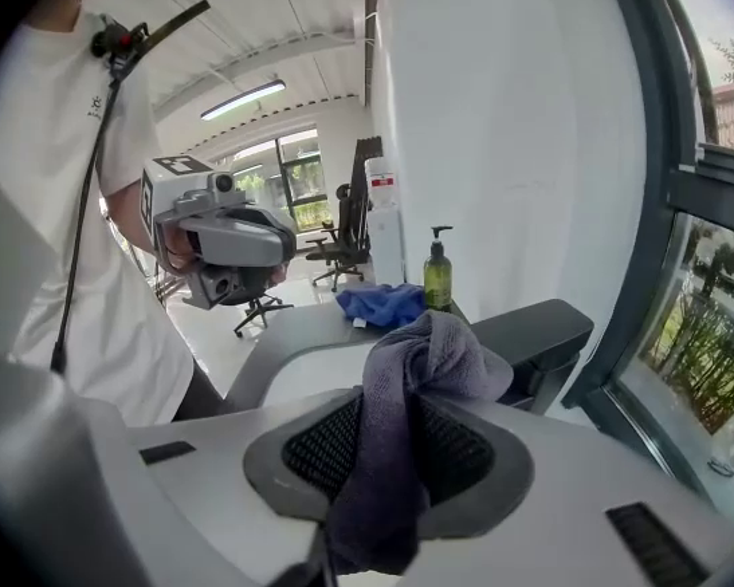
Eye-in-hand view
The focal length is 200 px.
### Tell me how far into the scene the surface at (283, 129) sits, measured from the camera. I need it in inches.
I'd say 121.5 in.

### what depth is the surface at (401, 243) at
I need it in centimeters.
Maybe 183.6 cm.

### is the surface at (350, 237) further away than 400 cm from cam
No

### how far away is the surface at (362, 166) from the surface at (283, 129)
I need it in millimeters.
Roughly 2366 mm in a straight line.

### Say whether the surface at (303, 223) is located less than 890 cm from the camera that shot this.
Yes

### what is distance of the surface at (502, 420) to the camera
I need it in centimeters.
5.9 cm, roughly.

